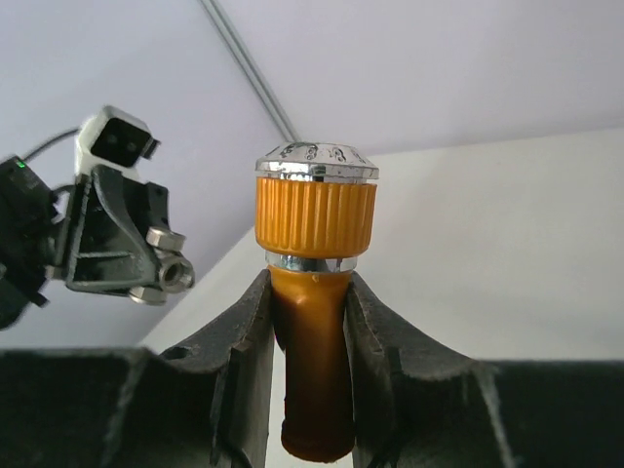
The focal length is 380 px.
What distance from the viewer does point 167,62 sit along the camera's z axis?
822 mm

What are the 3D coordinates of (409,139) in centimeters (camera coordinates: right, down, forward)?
(19.4, -19.5, 78.8)

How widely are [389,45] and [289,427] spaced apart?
69.2 cm

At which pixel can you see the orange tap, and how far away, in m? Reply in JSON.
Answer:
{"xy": [315, 210], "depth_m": 0.104}

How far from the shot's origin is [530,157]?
1.885ft

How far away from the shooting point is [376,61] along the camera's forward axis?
0.71 metres

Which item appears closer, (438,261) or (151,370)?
(151,370)

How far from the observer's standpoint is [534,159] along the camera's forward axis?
56.9 centimetres

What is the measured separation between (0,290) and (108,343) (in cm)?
50.9

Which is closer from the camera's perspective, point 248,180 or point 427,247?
point 427,247

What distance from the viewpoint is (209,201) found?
0.91m

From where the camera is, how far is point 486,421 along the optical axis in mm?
36

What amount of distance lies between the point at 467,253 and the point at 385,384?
471 mm

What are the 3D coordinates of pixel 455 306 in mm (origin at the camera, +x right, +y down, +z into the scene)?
(164, 85, 442)

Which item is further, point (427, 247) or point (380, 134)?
point (380, 134)

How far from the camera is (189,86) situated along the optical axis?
857 millimetres

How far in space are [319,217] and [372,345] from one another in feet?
0.12

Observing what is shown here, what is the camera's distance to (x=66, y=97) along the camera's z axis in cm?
71.0
